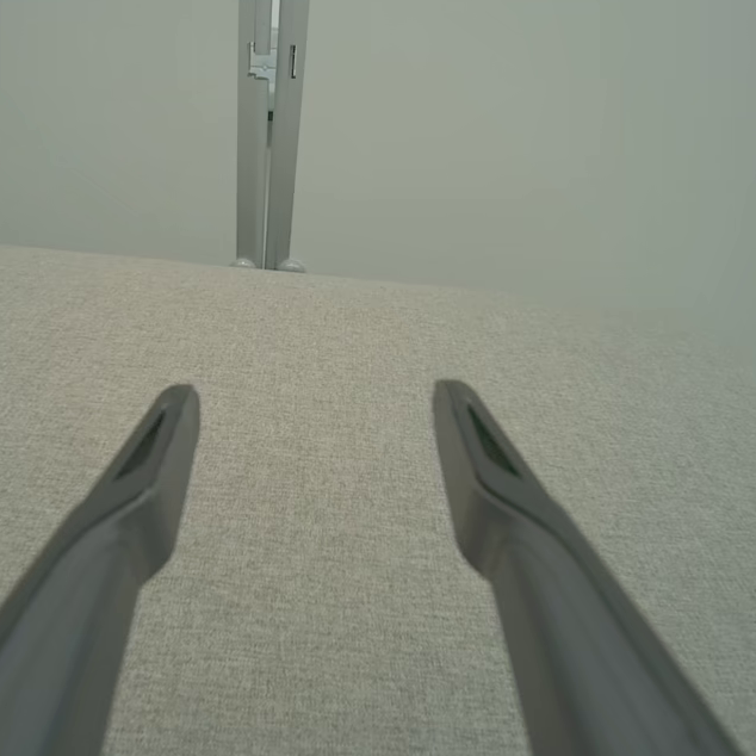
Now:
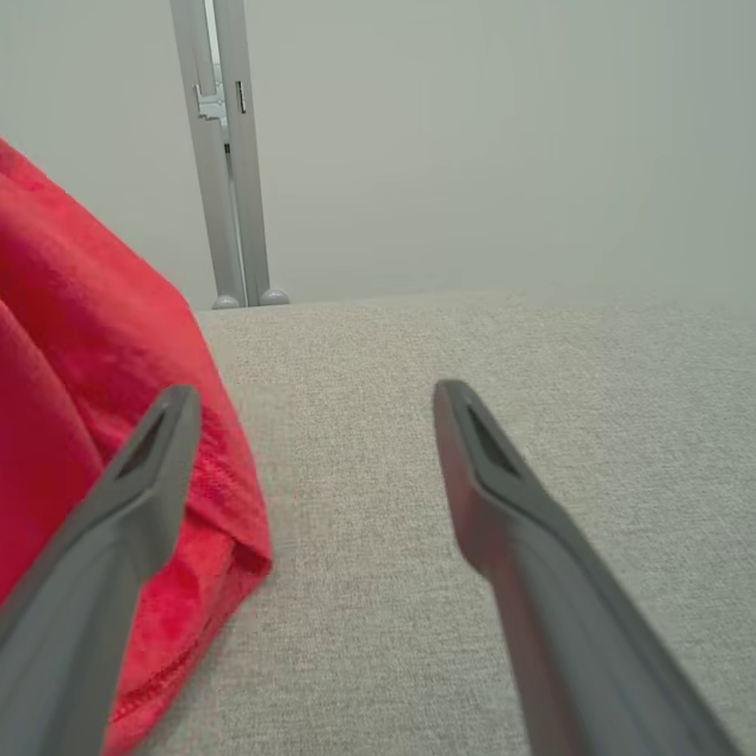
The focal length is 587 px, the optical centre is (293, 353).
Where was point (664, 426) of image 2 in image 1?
[657, 446]
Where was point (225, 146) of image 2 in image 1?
[269, 112]
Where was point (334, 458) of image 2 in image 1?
[335, 422]
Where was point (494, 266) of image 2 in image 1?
[512, 274]
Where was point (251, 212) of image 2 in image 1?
[282, 180]
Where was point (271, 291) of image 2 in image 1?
[289, 261]
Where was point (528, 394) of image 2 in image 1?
[531, 395]
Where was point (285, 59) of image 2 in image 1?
[344, 31]
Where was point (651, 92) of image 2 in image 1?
[699, 128]
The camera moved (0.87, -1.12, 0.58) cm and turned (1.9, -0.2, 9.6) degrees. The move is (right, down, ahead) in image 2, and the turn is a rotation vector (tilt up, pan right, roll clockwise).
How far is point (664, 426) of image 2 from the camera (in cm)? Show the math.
In image 1: (657, 446)
Lens distortion: small
With the camera's turn undone = (657, 446) rotated by (-1.9, 0.2, -9.6) degrees = (673, 403)
Shift in y = 403 - 426 = -23 px
Pixels from centre = 403 - 353 = 50 px
Depth = (focal length · move down - pixels from centre · move ahead) / shift = (587 · (-1.12) - 50 · 0.58) / (-23) = (-657.44 - 29) / (-23) = -686.44 / (-23) = 29.8 cm
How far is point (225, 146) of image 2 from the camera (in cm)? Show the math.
In image 1: (269, 112)
Lens distortion: small
With the camera's turn undone = (269, 112) rotated by (-1.9, 0.2, -9.6) degrees = (234, 141)
Shift in x = 234 - 225 = 9 px, too small to triangulate
Depth by eye ≈ 71.7 cm
